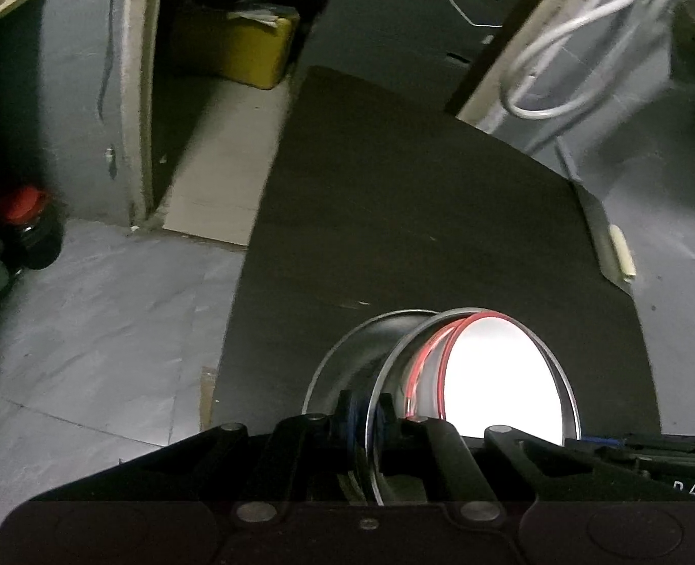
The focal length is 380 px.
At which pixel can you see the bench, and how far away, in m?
(415, 213), 0.328 m

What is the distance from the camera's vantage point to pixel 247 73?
4.674 ft

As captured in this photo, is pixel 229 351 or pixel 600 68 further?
pixel 600 68

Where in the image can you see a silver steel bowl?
(390, 366)

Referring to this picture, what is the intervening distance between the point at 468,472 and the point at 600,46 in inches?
29.89

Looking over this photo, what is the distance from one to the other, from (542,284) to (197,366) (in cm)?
82.8

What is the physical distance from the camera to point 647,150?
42.3cm

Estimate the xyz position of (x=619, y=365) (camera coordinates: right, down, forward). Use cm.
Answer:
(30.6, 8.9, 34.3)

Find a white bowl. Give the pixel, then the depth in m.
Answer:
(496, 376), 0.152 m

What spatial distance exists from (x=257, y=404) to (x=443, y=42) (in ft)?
3.433

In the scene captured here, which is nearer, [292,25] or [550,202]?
[550,202]

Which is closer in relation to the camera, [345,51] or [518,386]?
[518,386]

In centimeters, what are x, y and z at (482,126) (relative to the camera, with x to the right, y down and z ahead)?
(27.7, -33.3, 72.2)

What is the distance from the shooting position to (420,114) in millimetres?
420

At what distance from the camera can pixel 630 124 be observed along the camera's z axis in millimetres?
458

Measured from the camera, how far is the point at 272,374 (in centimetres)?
21.6

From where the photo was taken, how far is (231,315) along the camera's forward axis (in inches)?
8.86

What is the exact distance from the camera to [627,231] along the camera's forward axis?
452 millimetres

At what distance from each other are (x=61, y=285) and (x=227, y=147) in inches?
29.48

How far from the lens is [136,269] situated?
38.10 inches
